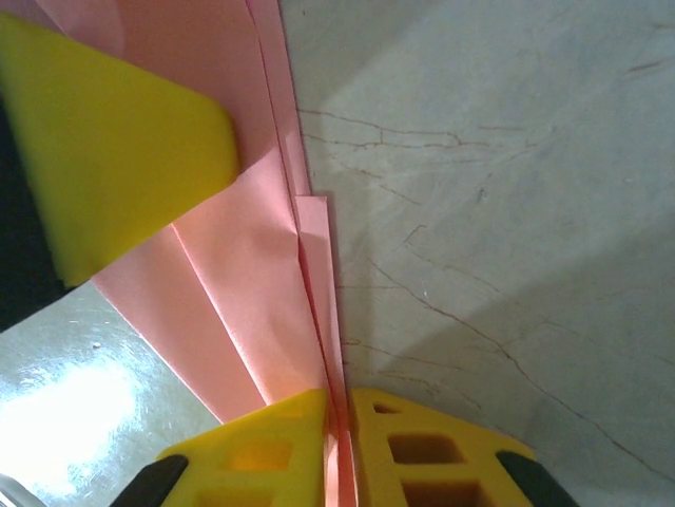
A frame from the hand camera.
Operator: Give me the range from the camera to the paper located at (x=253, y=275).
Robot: Its depth is about 9.2 cm.
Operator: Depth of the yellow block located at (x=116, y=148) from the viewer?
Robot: I'd estimate 5.9 cm.
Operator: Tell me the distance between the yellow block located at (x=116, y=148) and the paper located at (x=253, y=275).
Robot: About 4.0 cm apart.
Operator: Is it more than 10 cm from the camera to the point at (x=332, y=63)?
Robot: Nope
